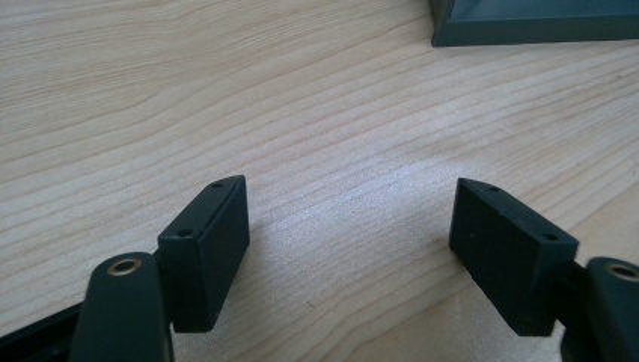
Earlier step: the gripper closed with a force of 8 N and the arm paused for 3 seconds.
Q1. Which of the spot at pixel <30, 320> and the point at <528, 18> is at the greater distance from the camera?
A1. The point at <528, 18>

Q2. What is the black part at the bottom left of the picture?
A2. A gripper finger

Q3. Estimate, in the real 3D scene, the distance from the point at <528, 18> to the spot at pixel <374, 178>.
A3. About 0.10 m

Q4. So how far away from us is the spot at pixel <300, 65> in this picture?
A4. About 0.15 m

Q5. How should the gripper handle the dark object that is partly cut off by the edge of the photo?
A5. Move the camera to see the whole object first, then approach it slowly so the fingers don't knock its rim.

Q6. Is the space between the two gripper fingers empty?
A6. Yes, there is nothing held between the fingers.

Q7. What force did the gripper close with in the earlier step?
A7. 8 N

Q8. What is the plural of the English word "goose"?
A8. Geese

